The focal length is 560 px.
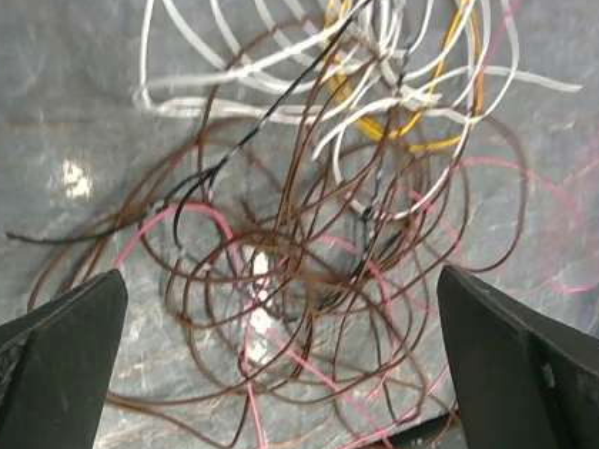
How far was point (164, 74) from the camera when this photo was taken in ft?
0.663

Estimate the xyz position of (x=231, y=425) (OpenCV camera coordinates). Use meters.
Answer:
(-0.029, 0.087, 0.242)

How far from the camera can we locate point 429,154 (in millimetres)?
296

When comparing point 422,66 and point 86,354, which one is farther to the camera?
point 422,66

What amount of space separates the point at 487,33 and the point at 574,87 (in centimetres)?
11.1

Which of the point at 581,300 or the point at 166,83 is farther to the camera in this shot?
the point at 581,300

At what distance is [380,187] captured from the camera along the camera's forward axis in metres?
0.273

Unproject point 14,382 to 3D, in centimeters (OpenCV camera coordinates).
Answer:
(-4.6, 2.5, 8.8)

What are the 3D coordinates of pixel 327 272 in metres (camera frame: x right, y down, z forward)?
(0.013, 0.022, 0.261)

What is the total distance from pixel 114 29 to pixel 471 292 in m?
0.146

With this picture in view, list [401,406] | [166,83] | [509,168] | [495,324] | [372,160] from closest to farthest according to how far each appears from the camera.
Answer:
[495,324] < [166,83] < [372,160] < [401,406] < [509,168]

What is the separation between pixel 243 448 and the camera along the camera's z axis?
24.7 centimetres

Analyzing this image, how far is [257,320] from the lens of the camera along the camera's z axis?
241 mm

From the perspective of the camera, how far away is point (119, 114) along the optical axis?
19.4 cm

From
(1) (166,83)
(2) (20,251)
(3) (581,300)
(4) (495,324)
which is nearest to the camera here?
(4) (495,324)

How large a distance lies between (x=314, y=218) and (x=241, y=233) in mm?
32

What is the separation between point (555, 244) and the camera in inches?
15.72

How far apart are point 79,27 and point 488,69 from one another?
232mm

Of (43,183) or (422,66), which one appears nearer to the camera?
(43,183)

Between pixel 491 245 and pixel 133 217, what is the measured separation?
232 mm

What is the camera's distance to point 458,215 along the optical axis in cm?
32.4

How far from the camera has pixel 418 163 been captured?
29.1 centimetres

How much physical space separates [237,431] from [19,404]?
15.2cm
